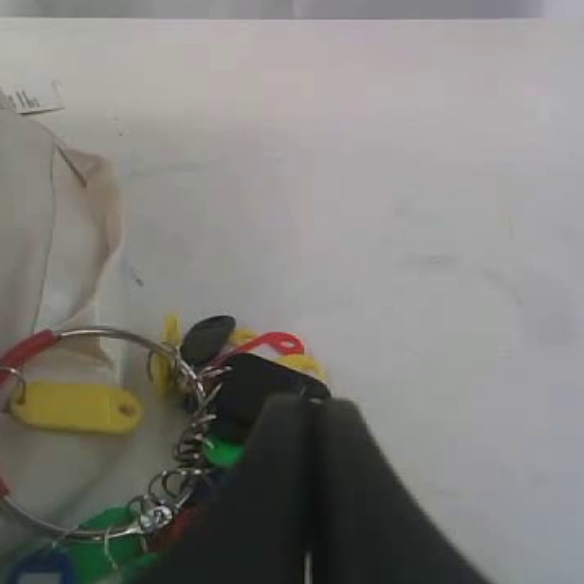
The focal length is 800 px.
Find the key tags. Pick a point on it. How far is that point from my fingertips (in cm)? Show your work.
Where the fingertips would meet: pixel (308, 460), depth ≈ 12.0 cm
Key tags: pixel (76, 406), depth ≈ 31.9 cm
Ahead = object depth − fingertip depth = 31.9 − 12.0 = 19.9 cm
Right of the fingertips ≈ -9.2 cm
Down from the fingertips ≈ 3.1 cm
Distance = √(ahead² + right² + down²) = √(19.9² + (-9.2)² + 3.1²) = 22.1 cm
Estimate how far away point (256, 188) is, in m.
0.496
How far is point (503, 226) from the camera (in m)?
0.463
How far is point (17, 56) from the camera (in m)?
0.661
